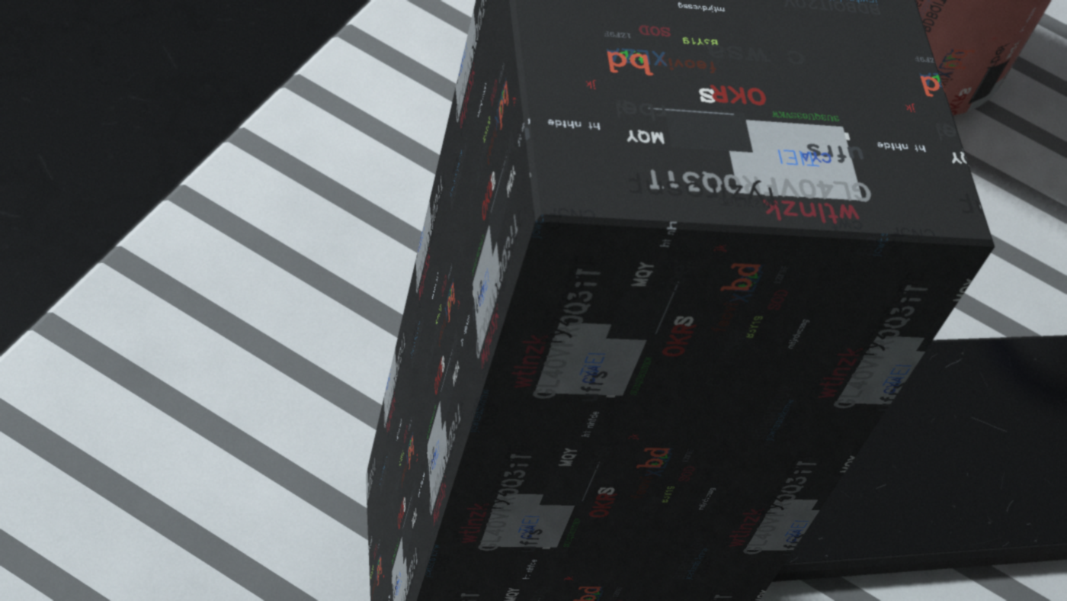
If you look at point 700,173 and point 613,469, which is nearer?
point 700,173

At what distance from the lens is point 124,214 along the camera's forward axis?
1664mm

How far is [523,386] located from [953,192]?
78 millimetres

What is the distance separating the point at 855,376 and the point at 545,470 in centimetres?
6.0

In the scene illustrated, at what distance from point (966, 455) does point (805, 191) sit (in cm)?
23.8

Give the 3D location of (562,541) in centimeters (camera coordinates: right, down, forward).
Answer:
(0.6, 4.8, 33.4)

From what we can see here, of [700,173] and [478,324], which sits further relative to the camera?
[478,324]

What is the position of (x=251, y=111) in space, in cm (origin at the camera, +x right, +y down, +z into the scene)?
(-30.0, -20.0, 177.8)

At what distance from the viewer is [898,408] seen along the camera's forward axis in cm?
48.5

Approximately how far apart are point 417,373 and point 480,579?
4.8 cm

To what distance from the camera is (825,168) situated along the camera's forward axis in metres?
0.269

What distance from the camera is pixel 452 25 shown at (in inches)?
21.87

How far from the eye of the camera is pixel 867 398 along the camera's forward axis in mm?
301

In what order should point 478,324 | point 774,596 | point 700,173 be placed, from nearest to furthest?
point 700,173 < point 478,324 < point 774,596

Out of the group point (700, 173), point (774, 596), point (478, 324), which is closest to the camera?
point (700, 173)

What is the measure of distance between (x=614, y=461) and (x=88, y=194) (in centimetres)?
144.1

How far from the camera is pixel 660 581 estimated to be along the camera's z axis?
0.352 m

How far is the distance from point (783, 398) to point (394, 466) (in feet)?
0.403

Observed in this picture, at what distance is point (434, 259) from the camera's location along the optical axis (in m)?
0.346

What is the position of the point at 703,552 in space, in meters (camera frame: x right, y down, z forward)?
(0.035, 0.052, 0.343)

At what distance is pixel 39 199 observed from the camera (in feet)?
5.428

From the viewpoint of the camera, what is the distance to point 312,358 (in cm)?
46.6
